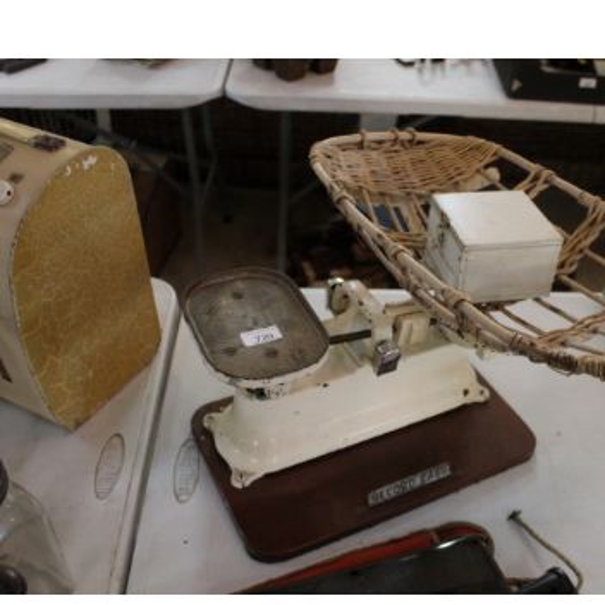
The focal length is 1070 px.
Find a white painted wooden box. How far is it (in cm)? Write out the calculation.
Position in the image: (492, 244)
Endpoints: (428, 224), (556, 265)
Span in the image = √((556 - 428)² + (265 - 224)²) = 134 px
Real span ≈ 15.7 cm
Distance = focal length × real span / span in the image = 1070 × 15.7 / 134 = 125.4 cm
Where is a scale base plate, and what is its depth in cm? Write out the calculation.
Position in the image: (368, 476)
Endpoints: (231, 511), (530, 435)
Span in the image = √((530 - 231)² + (511 - 435)²) = 309 px
Real span ≈ 38.1 cm
Distance = focal length × real span / span in the image = 1070 × 38.1 / 309 = 131.9 cm
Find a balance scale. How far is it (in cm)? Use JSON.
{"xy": [408, 358], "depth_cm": 134.7}
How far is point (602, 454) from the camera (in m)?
1.408
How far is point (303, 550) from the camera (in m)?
1.251
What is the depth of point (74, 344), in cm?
131.9
